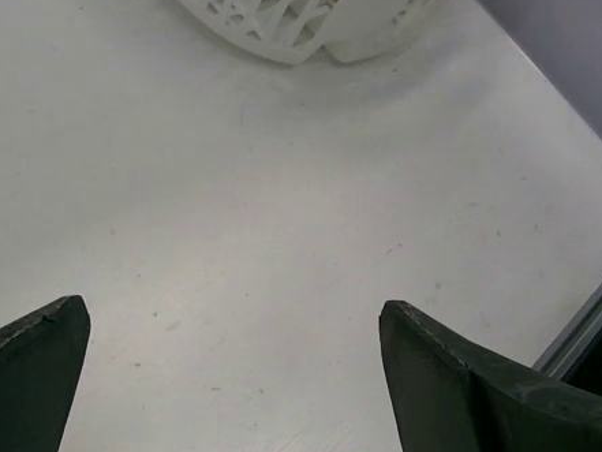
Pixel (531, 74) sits 665 mm from the camera.
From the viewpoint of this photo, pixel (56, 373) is 122 mm away.
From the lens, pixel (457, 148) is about 562 mm away.
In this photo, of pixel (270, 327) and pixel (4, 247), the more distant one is pixel (270, 327).
